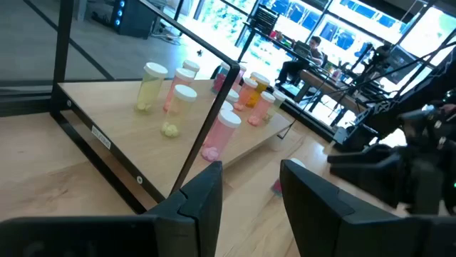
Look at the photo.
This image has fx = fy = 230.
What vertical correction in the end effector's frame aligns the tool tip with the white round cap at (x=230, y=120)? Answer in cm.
Down by 2.3 centimetres
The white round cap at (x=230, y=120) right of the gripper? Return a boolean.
False
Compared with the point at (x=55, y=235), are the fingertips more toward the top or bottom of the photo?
Top
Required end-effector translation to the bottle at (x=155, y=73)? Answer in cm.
Left by 10.2 centimetres, then up by 2.5 centimetres, then forward by 19.1 centimetres
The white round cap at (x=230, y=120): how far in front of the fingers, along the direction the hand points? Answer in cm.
About 15.3 centimetres
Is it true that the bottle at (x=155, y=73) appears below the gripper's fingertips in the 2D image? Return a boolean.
False
